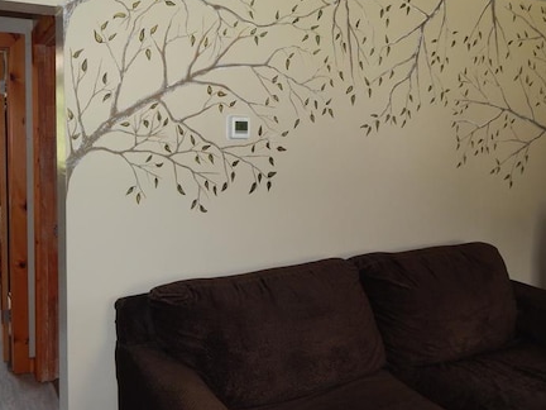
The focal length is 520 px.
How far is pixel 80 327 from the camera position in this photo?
2108 mm

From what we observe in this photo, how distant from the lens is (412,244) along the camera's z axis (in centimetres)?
307

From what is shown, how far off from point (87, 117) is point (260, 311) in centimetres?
104

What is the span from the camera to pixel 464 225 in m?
3.28

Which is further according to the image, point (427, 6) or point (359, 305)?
point (427, 6)

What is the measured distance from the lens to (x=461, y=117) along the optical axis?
3.16 metres

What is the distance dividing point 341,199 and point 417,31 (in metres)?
1.04

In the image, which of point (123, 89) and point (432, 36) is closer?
point (123, 89)

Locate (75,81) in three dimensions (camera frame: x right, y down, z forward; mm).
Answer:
(-785, -489, 1977)

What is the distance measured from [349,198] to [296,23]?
0.94 meters

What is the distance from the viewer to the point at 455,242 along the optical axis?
10.6ft

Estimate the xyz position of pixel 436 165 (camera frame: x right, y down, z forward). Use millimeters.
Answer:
(947, -237, 3110)

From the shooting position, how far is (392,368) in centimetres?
244

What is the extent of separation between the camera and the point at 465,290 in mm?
2649

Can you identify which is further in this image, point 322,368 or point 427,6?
point 427,6

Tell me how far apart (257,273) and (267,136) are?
66 cm

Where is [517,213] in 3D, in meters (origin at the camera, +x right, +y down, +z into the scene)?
(1.58, 0.05, 3.53)

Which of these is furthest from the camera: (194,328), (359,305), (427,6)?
(427,6)

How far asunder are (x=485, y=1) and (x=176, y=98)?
2.08 m

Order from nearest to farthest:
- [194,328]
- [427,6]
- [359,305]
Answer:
[194,328] < [359,305] < [427,6]

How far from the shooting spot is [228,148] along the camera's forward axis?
2.37 meters

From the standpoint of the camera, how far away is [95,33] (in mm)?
1989

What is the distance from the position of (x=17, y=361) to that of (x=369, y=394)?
2.38m
